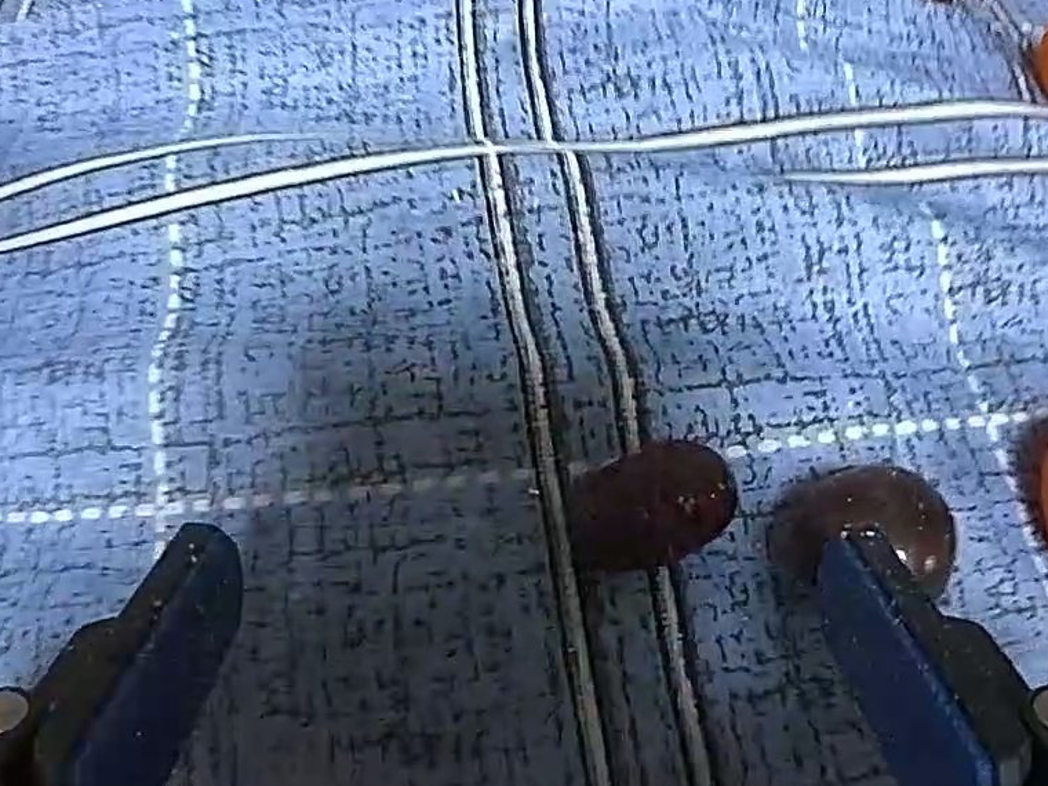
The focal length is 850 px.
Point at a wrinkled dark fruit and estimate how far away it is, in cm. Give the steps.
Pixel: (659, 502)
Edge pixels: (572, 544), (729, 472)
Size in pixels = √((729 − 572)² + (544 − 472)²) = 173 px
Actual size ≈ 2.7 cm
Distance = focal length × actual size / size in pixels = 850 × 2.7 / 173 = 13.3 cm
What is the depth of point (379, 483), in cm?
14.1
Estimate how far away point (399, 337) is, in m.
0.156
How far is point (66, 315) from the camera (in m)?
0.157
